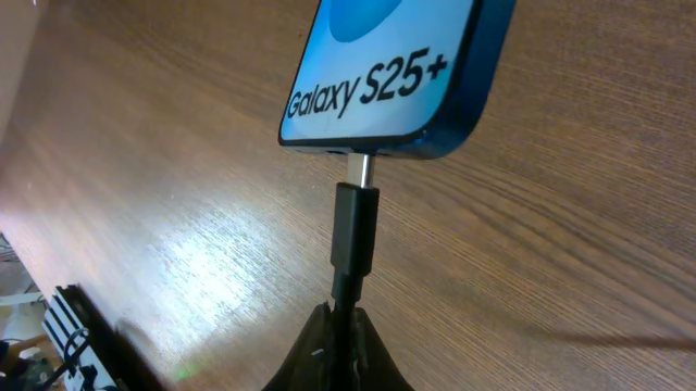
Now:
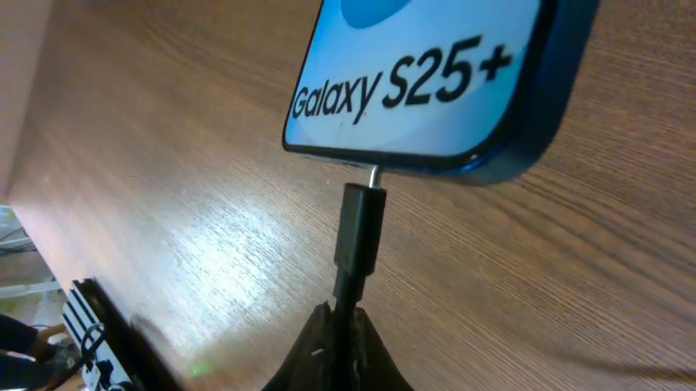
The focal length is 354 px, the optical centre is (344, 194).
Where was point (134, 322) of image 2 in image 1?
[119, 326]
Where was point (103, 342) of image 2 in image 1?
[88, 347]
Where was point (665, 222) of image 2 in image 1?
[611, 220]
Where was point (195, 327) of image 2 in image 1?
[182, 330]
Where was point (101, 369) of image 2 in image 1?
[85, 374]
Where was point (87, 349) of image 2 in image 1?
[70, 355]
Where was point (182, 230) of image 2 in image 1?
[170, 235]
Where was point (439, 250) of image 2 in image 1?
[417, 249]
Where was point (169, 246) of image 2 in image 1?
[157, 251]
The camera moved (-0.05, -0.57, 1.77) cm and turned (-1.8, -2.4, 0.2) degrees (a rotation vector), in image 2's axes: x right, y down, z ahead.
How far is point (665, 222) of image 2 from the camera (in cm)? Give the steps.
Same point in image 1: (611, 220)
Lens distortion: small
Without the rotation = (611, 220) rotated by (1.8, 2.4, -0.2) degrees = (635, 209)
Shift in x = 635 - 665 = -30 px
Pixels from centre = 635 - 344 = 291 px
Depth = (focal length * move right - pixels from centre * move ahead) / shift = (354 * (-0.05) - 291 * 1.77) / (-30) = (-17.7 - 515.07) / (-30) = -532.77 / (-30) = 17.8 cm
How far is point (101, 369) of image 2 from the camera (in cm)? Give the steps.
Same point in image 1: (85, 374)
Lens distortion: small
Without the rotation = (85, 374) rotated by (1.8, 2.4, -0.2) degrees = (111, 356)
Shift in y = 356 - 369 = -13 px
Pixels from centre = 356 - 194 = 162 px
Depth = (focal length * move down - pixels from centre * move ahead) / shift = (354 * (-0.57) - 162 * 1.77) / (-13) = (-201.78 - 286.74) / (-13) = -488.52 / (-13) = 37.6 cm
